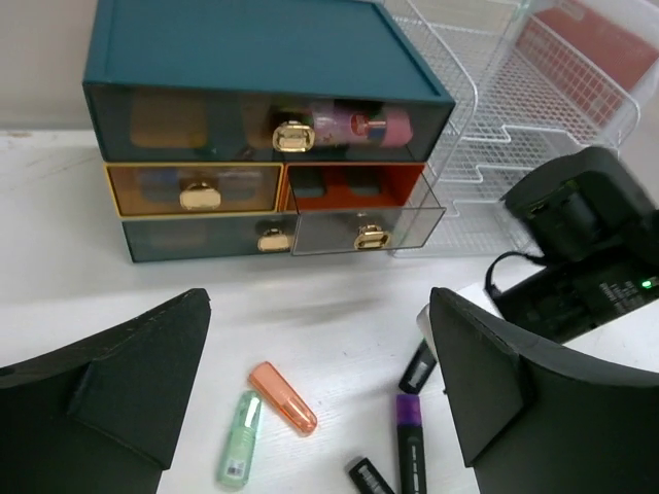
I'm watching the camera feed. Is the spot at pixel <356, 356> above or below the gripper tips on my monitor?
below
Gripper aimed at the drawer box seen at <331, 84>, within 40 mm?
no
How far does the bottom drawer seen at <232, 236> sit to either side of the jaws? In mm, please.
110 mm to the left
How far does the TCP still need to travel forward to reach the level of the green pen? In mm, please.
15 mm
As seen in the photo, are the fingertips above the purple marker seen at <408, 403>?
yes
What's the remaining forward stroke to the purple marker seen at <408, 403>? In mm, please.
60 mm
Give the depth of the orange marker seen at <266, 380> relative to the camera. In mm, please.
406 mm
